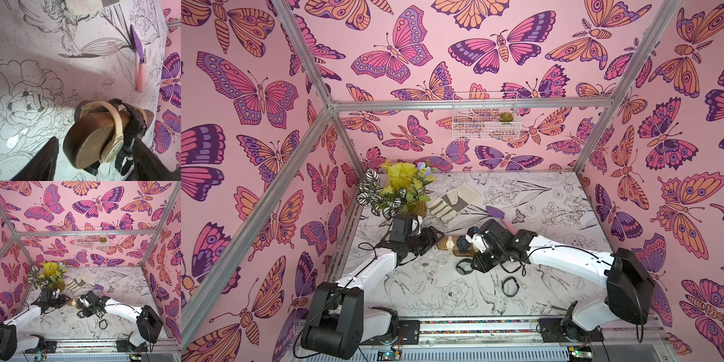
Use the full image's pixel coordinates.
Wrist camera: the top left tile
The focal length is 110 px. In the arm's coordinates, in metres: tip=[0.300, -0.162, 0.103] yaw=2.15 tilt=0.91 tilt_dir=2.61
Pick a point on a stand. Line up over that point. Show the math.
Stand: at (84, 148)
Going straight down, the gripper lands at: (92, 141)
Gap right in the picture ≈ -0.009 m
Gap up in the picture ≈ -0.003 m
Picture right, in the arm's axes = (cos(yaw), sin(yaw)) = (cos(2.15), sin(2.15)) = (-0.547, 0.837)
Picture up, in the arm's axes = (-sin(yaw), cos(yaw)) = (-0.837, -0.547)
Move = gap right × picture right + gap up × picture up = -0.009 × (-0.547, 0.837) + (-0.003) × (-0.837, -0.547) = (0.007, -0.006) m
New position = tip + move = (0.300, -0.162) + (0.007, -0.006) = (0.307, -0.168) m
Length of the move = √(0.007² + (-0.006)²) = 0.009 m
Lined up already (within 0.02 m)? 0.009 < 0.02, so yes
